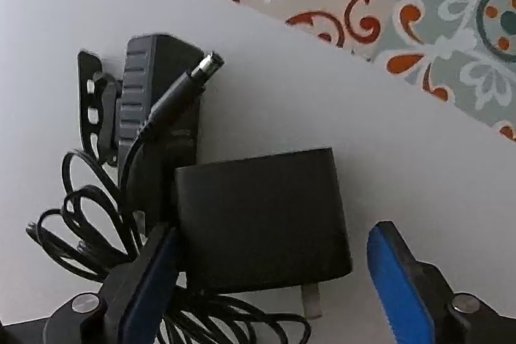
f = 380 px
<question>Suppose the longer black adapter brick at (137, 82) and the black square power adapter swapped spots. In the image, which side of the longer black adapter brick at (137, 82) would the black square power adapter then be on: left or right?</question>
<answer>Left</answer>
<question>Suppose the image is cut down the middle and the two halves trade places. Would the longer black adapter brick at (137, 82) then sit in the right-hand half?</question>
<answer>Yes</answer>
